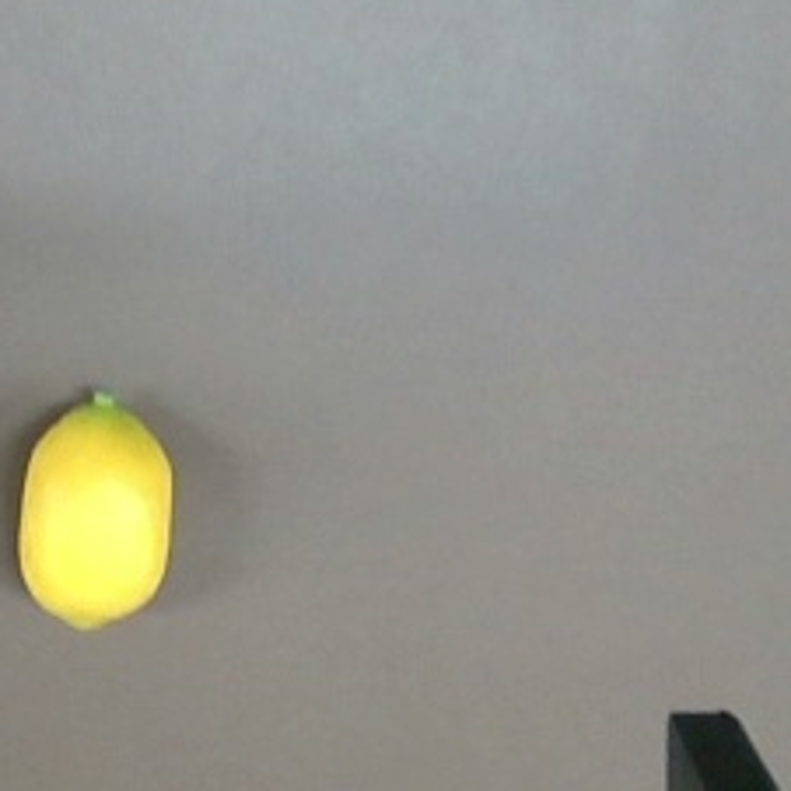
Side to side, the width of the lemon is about 56 mm.
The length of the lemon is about 90 mm.
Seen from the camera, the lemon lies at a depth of 518 mm.
